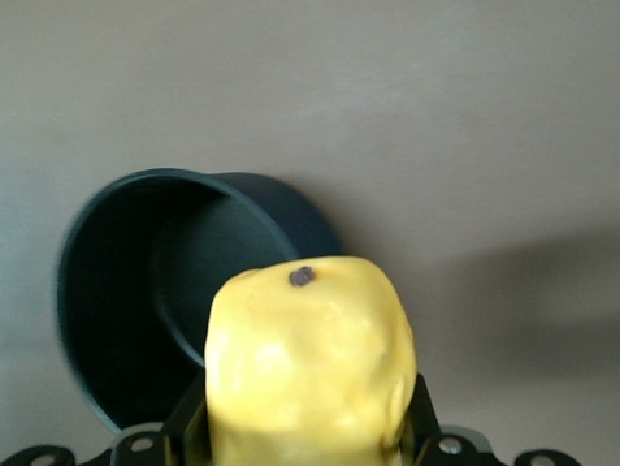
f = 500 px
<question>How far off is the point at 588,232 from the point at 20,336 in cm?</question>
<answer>~44.7 cm</answer>
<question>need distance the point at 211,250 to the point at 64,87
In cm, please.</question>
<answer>~17.7 cm</answer>
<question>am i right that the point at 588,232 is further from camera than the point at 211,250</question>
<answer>nope</answer>
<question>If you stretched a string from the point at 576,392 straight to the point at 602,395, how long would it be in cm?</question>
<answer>~1.4 cm</answer>
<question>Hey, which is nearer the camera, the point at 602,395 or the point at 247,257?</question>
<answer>the point at 602,395</answer>
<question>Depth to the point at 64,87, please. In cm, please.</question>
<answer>~39.6 cm</answer>
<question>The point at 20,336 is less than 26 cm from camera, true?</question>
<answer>nope</answer>
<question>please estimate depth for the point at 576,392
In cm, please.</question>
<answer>~28.8 cm</answer>
